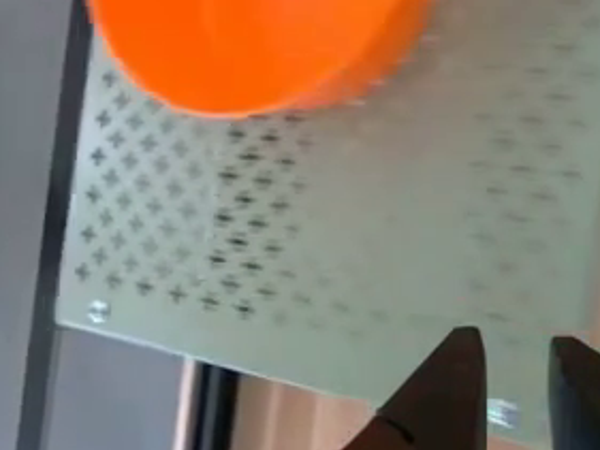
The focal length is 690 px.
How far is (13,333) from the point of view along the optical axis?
1871 mm

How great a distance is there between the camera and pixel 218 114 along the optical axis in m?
0.224

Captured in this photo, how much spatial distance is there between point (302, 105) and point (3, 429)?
188.2 cm

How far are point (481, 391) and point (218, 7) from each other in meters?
0.225

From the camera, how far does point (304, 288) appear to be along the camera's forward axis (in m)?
0.259

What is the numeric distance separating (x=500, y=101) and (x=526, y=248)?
0.164 feet

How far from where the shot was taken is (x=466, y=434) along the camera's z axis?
0.231ft

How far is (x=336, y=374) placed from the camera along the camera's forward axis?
0.250 m

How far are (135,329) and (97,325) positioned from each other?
0.020 meters

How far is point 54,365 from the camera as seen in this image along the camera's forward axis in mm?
1790

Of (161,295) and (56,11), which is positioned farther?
(56,11)

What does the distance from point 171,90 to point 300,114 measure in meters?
0.049

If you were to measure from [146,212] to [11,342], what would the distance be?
171.9 centimetres

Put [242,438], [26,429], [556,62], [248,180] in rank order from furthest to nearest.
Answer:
1. [26,429]
2. [242,438]
3. [248,180]
4. [556,62]

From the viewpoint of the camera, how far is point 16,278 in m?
1.876

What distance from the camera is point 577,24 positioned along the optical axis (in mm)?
211

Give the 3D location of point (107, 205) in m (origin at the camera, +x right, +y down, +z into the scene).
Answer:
(-0.077, -0.008, 0.311)

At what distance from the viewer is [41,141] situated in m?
1.855

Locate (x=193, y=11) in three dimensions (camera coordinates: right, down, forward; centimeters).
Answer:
(-3.7, -7.9, 27.2)

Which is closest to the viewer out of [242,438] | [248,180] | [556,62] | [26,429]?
[556,62]

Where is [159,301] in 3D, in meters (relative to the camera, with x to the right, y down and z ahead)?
(-0.054, 0.031, 0.294)

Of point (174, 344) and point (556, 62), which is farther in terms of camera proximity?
point (174, 344)

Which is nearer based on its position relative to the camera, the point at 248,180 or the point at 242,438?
the point at 248,180
